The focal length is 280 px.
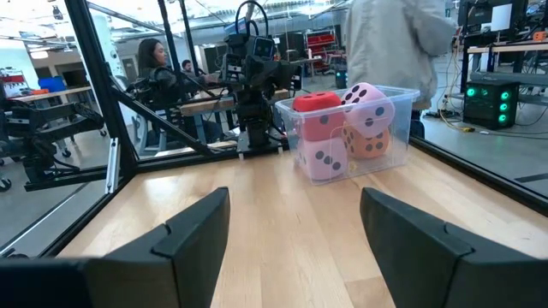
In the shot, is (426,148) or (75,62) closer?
(426,148)

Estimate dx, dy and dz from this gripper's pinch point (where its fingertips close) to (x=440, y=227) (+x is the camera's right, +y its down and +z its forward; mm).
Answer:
(33, 1, -37)

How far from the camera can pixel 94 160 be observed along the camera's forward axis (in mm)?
3675

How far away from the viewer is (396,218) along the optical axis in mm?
81

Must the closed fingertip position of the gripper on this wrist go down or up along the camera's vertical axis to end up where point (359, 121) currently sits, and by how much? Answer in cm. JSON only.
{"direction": "up", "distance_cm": 7.4}

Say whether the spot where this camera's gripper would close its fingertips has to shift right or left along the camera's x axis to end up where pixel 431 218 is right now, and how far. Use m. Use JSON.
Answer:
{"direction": "right", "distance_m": 0.034}

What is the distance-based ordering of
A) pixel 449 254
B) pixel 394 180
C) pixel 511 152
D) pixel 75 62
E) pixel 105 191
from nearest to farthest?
pixel 449 254, pixel 394 180, pixel 105 191, pixel 511 152, pixel 75 62

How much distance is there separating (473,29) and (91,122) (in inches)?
169.55

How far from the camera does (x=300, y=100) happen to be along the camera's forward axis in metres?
0.520

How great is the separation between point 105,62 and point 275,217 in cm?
57.4

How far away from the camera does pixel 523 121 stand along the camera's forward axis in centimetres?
309.1

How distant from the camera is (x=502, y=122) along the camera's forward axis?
300.7cm

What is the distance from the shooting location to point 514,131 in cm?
290.2

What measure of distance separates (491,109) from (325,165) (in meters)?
3.431

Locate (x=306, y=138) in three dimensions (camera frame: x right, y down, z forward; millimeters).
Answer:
(64, -26, 515)

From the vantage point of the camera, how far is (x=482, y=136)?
2.899 meters

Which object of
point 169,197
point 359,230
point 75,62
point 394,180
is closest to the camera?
point 359,230

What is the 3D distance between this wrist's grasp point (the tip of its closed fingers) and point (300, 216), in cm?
34.9

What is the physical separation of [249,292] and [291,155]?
0.438 metres

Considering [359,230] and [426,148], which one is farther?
[426,148]

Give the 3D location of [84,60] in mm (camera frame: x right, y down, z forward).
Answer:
(-447, -218, 655)

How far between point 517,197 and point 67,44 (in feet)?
20.055

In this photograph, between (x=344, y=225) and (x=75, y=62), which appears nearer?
(x=344, y=225)

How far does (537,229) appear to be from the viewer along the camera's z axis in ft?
1.121

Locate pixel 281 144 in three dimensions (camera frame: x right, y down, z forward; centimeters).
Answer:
(2.5, -2.2, 76.6)

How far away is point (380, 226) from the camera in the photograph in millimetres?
90

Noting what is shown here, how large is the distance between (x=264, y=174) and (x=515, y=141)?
3.104 metres
